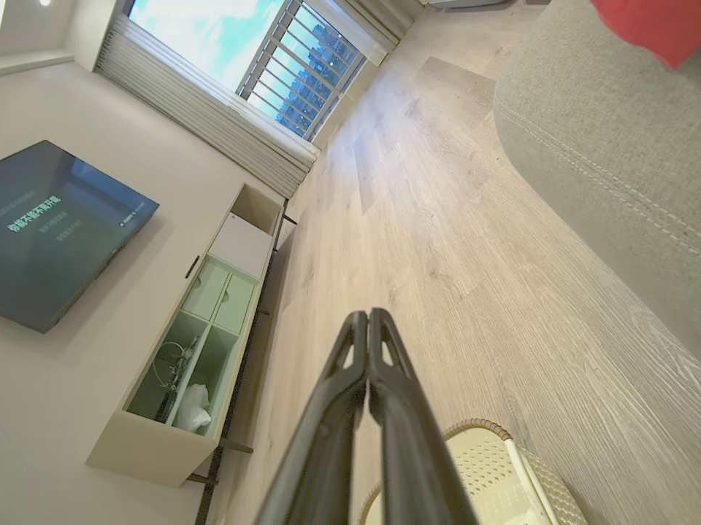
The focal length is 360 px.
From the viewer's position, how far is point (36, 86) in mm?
2728

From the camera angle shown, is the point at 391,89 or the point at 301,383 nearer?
the point at 301,383

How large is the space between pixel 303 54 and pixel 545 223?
137.64 inches

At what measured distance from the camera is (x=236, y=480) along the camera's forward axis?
136.8 cm

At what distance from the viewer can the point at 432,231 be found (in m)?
1.073

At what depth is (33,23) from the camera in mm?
2816

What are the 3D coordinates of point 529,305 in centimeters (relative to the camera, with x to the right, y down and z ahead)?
(32.8, 7.9, 65.3)

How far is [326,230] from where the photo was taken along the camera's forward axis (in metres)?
2.081

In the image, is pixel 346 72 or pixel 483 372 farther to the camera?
pixel 346 72

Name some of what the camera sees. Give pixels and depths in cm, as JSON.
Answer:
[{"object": "low cabinet", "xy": [191, 343], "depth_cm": 163.9}, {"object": "TV", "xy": [16, 232], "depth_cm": 166.7}]

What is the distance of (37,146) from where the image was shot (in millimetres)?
2144

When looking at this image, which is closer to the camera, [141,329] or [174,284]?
[141,329]

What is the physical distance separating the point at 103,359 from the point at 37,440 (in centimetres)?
38.3

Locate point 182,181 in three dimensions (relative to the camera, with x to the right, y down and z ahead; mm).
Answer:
(-1333, -639, 2931)

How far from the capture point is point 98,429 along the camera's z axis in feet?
4.601

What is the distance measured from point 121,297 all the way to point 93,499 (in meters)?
0.921

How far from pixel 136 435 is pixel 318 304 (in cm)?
77.4

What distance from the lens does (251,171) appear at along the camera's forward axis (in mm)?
3763
